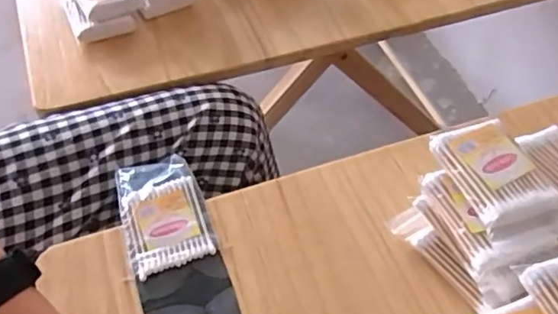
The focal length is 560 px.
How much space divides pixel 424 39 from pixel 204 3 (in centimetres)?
82.3

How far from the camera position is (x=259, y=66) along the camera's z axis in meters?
0.541

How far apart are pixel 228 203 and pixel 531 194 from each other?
0.212 metres

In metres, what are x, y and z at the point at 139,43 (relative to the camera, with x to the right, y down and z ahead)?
(-0.139, -0.113, 0.558)

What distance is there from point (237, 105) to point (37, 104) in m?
0.178

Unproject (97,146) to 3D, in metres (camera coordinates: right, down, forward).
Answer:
(-0.149, -0.009, 0.460)

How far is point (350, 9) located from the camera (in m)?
0.604

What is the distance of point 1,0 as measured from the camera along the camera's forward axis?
1.503m

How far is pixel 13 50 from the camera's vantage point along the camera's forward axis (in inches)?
57.17

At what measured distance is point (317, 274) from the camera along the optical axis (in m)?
0.400

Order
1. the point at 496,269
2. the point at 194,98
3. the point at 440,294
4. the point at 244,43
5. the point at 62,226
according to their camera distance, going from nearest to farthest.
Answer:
the point at 496,269
the point at 440,294
the point at 62,226
the point at 194,98
the point at 244,43

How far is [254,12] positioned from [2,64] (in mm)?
1094

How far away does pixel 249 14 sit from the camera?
598 mm

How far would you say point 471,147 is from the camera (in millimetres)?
369

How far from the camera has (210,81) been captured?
1.747ft

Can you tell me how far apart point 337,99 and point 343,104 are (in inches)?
0.71

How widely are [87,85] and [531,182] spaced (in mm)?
381

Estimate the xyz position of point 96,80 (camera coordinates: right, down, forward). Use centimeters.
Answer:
(-17.0, -7.1, 52.2)

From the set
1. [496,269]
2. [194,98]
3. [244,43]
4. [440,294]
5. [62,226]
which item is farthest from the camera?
[244,43]

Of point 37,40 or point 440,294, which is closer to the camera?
point 440,294

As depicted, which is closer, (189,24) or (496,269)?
(496,269)

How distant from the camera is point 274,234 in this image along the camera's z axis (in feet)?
1.366

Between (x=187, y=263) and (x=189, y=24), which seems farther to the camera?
(x=189, y=24)
